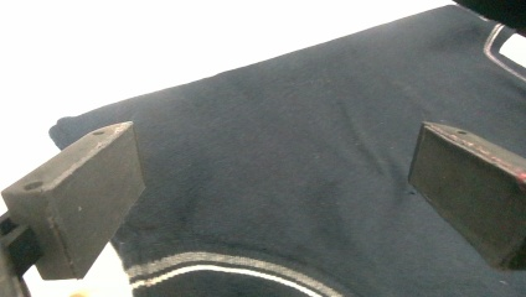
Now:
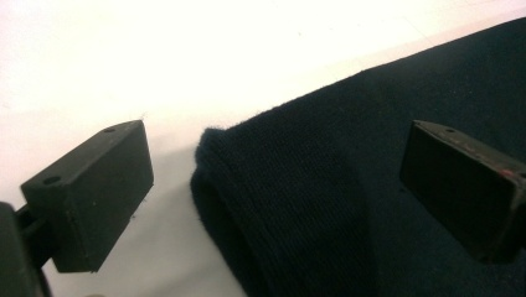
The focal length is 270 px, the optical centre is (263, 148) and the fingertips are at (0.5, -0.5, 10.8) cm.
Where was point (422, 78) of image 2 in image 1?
[276, 73]
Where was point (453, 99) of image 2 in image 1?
[310, 86]
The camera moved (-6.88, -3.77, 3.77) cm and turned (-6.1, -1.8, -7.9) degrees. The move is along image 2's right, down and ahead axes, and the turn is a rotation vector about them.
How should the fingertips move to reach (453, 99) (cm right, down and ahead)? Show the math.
Same point in image 1: (310, 86)
Lens distortion: small
Corrected for the turn = (310, 86) rotated by (6.1, 1.8, 7.9) degrees = (331, 62)
Shift in x = 331 - 453 = -122 px
Pixels from centre = 331 - 263 = 68 px
Depth = (focal length * move right - pixels from centre * move ahead) / shift = (270 * (-6.88) - 68 * 3.77) / (-122) = (-1857.6 - 256.36) / (-122) = -2113.96 / (-122) = 17.3 cm
Right of the camera: about 12.3 cm
Down from the camera: about -3.2 cm
From the fingertips = (right, down, depth) - fingertips = (12.3, -3.2, 17.3) - (0.5, -0.5, 10.8) = (11.8, -2.7, 6.5) cm
Between the fingers? no
